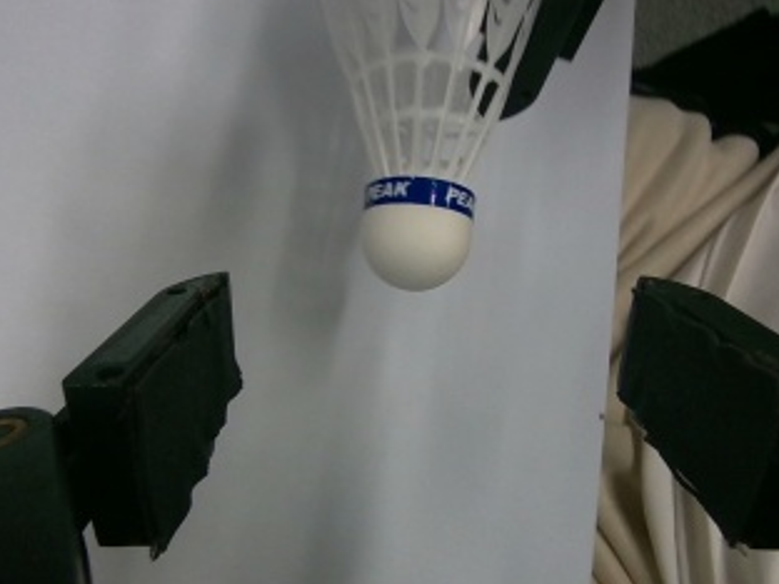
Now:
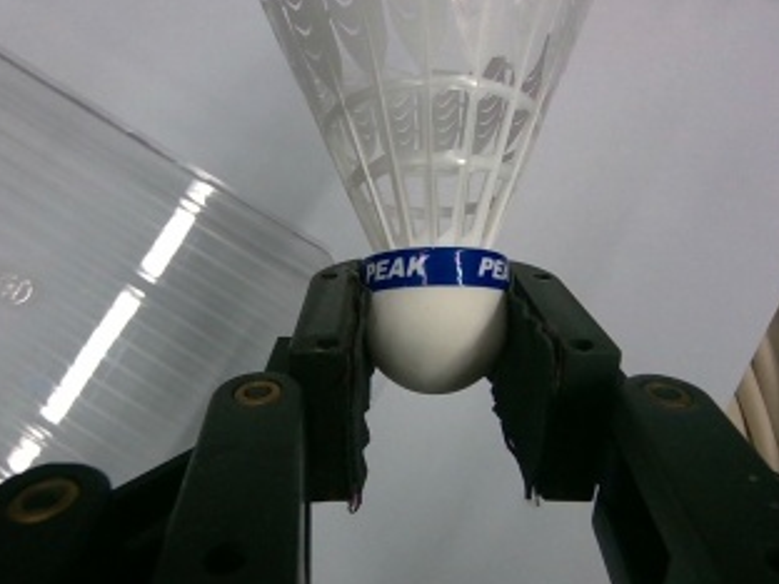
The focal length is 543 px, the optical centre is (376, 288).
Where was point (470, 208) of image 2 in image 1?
moved
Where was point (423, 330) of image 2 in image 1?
moved
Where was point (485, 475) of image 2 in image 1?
out of view
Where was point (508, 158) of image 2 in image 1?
moved
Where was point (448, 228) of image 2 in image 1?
moved
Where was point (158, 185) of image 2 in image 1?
out of view
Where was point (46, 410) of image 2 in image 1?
out of view
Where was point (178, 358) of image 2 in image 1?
out of view
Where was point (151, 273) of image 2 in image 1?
out of view
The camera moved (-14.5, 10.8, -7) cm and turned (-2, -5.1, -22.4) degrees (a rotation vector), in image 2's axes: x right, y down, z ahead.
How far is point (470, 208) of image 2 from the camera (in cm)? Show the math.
In image 1: it moved, so can't triangulate
Depth by eye ≈ 9.4 cm
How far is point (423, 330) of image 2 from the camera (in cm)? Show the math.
In image 1: it moved, so can't triangulate
Depth by eye ≈ 9.2 cm
